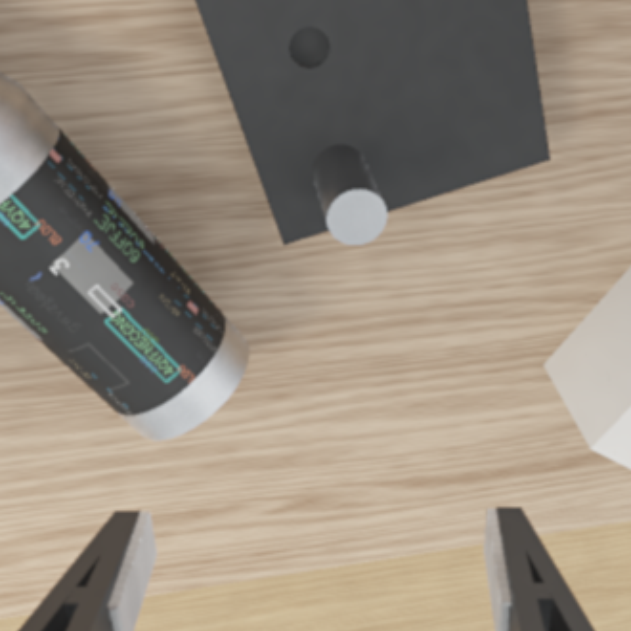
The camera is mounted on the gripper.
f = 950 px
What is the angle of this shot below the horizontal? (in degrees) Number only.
57
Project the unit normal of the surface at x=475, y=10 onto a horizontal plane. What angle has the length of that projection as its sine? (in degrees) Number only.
0
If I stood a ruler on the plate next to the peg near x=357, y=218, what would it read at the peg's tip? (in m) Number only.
0.037
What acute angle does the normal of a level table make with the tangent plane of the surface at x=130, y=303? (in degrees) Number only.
58
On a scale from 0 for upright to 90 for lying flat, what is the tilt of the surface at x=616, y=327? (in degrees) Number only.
0
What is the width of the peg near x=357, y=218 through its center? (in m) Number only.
0.020
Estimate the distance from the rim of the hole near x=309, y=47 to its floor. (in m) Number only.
0.004
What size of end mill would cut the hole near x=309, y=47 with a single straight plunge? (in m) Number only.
0.013
